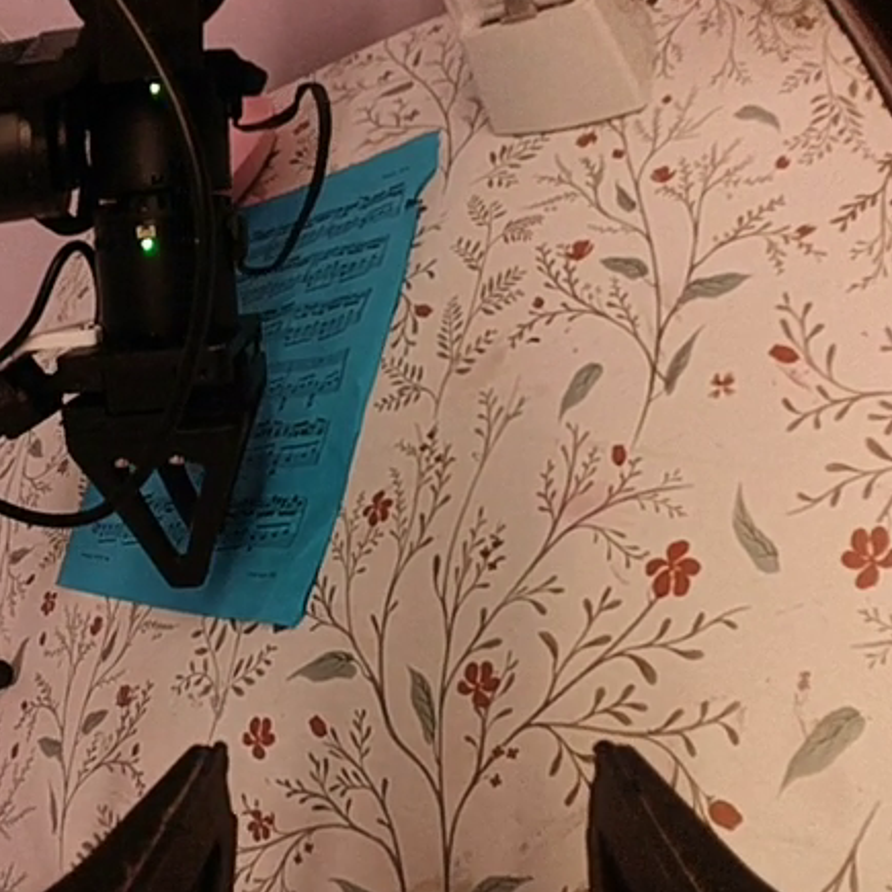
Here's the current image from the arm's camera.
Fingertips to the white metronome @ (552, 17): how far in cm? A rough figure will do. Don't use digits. thirty-three centimetres
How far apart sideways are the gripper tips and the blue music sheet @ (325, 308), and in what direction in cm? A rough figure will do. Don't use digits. left by five centimetres
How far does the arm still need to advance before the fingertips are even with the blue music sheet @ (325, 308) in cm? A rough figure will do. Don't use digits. thirty centimetres
